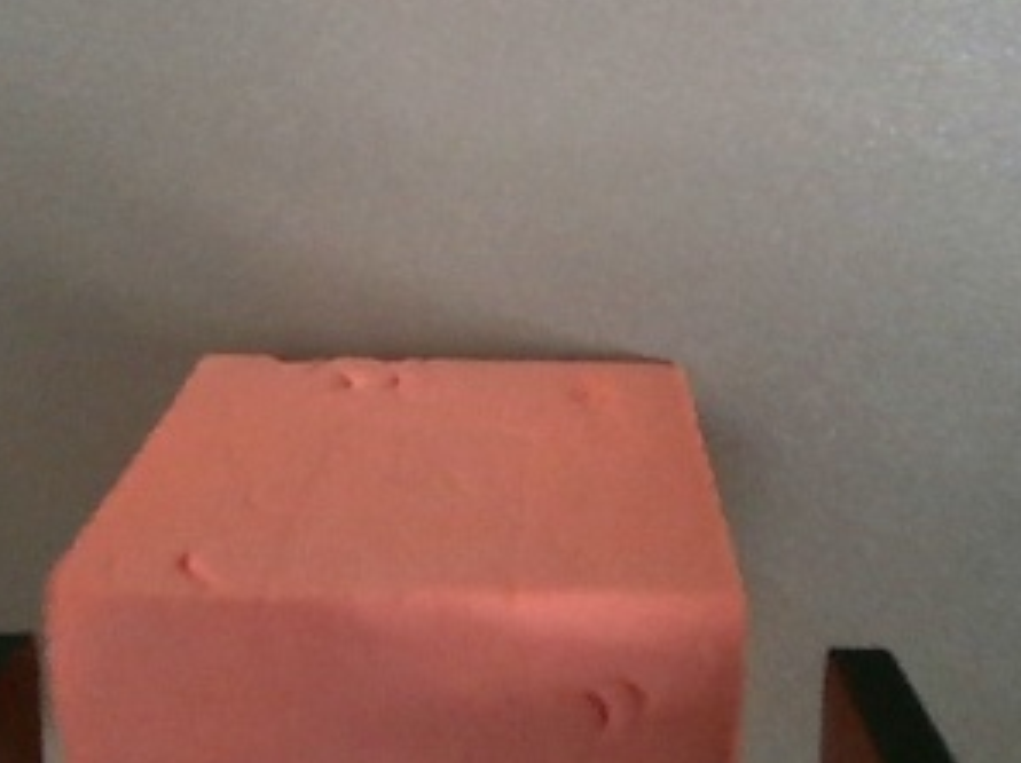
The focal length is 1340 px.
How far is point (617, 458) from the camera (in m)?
0.143
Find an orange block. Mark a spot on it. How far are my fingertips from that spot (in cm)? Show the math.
Where the fingertips would meet: at (432, 714), depth ≈ 16.4 cm
Orange block: at (393, 623), depth ≈ 11.6 cm
Ahead = object depth - fingertip depth = 11.6 - 16.4 = -4.8 cm
Right of the fingertips ≈ 0.0 cm
Down from the fingertips ≈ -2.6 cm
Distance = √(ahead² + right² + down²) = √((-4.8)² + 0.0² + (-2.6)²) = 5.5 cm
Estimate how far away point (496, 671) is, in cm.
11.7
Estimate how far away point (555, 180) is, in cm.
16.7
